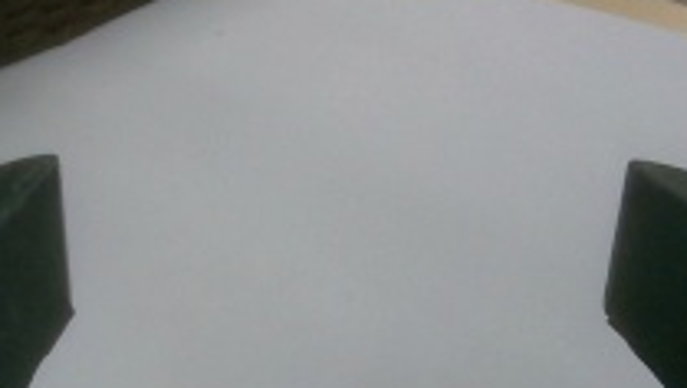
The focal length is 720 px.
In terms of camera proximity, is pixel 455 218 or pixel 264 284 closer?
pixel 264 284

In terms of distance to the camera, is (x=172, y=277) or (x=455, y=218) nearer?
(x=172, y=277)

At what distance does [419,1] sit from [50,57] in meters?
0.242

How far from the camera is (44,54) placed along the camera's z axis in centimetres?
41.3

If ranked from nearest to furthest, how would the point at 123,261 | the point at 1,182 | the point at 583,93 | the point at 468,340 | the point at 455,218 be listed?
1. the point at 1,182
2. the point at 468,340
3. the point at 123,261
4. the point at 455,218
5. the point at 583,93

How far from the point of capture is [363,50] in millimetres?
423

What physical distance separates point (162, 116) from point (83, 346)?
14.9cm

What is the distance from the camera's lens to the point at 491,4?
0.476 m

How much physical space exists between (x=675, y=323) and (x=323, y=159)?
253mm

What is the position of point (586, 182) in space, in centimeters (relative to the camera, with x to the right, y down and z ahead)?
(10.6, -0.6, 32.8)

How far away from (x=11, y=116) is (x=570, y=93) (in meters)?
0.295

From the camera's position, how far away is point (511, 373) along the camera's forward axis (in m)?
0.246

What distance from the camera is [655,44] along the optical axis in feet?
1.434

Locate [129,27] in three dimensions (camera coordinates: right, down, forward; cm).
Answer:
(-13.7, -10.6, 44.2)

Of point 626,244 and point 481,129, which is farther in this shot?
point 481,129

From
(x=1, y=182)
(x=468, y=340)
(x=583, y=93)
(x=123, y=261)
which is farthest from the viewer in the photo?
(x=583, y=93)

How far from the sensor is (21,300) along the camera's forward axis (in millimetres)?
82

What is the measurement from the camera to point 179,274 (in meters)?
0.276

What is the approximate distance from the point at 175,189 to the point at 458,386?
149mm

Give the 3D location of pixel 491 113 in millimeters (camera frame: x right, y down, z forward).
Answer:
(74, -42, 372)

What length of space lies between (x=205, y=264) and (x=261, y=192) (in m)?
0.050

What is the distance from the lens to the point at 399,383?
241 millimetres

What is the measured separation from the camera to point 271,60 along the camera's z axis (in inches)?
16.21
